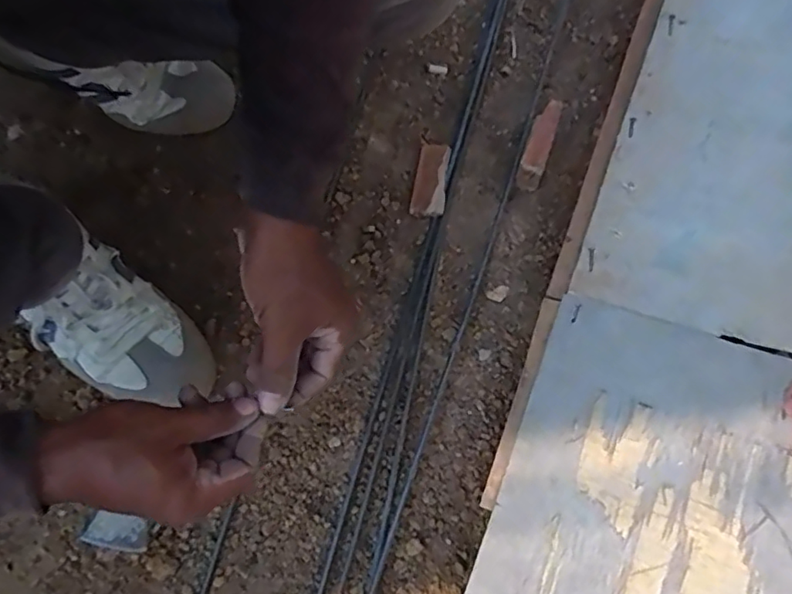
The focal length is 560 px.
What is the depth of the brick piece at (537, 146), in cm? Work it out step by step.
Edge pixels: (553, 99), (524, 190)
Physical size ~ 10.2 cm
Size in pixels = sqrt((553 - 524)**2 + (190 - 99)**2) = 96 px
Depth = focal length * physical size / size in pixels = 560 * 10.2 / 96 = 59.5 cm
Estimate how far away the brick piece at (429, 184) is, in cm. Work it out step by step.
Edge pixels: (435, 144), (425, 216)
Physical size ~ 7.9 cm
Size in pixels = sqrt((435 - 425)**2 + (216 - 144)**2) = 73 px
Depth = focal length * physical size / size in pixels = 560 * 7.9 / 73 = 60.6 cm
